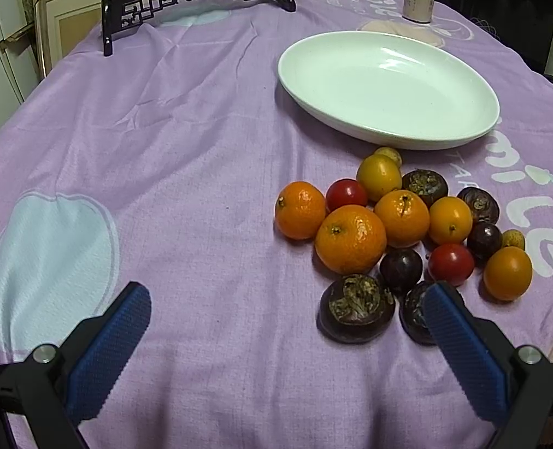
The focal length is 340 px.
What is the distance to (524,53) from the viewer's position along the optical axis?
1.130 meters

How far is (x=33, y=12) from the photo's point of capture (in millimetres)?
993

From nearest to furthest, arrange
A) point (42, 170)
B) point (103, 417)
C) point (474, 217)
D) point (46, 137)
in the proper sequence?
point (103, 417) → point (474, 217) → point (42, 170) → point (46, 137)

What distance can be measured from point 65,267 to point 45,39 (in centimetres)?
148.6

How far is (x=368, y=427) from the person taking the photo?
0.486 ft

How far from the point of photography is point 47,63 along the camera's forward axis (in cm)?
114.6

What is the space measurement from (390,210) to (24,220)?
0.953 ft

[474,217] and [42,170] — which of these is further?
[42,170]

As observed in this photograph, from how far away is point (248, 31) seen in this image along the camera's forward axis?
1.584 ft

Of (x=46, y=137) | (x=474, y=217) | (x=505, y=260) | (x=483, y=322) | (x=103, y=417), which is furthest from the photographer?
(x=46, y=137)

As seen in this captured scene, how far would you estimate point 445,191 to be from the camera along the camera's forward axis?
238 millimetres

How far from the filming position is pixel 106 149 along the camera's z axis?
299mm

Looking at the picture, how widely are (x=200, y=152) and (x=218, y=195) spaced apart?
57 millimetres

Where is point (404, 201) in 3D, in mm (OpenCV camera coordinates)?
(84, -14, 211)

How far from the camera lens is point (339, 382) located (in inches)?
6.58

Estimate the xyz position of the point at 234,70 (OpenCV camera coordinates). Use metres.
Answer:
(-0.055, -0.192, 0.390)

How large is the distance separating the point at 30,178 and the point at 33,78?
1428 mm

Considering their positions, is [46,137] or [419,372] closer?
[419,372]

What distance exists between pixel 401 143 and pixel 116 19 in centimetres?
57.1

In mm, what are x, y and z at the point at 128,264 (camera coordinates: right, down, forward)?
(-103, 29, 218)

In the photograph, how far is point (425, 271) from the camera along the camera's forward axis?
213 mm

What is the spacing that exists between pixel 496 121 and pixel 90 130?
43.1 cm

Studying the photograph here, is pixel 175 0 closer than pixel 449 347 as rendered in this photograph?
No
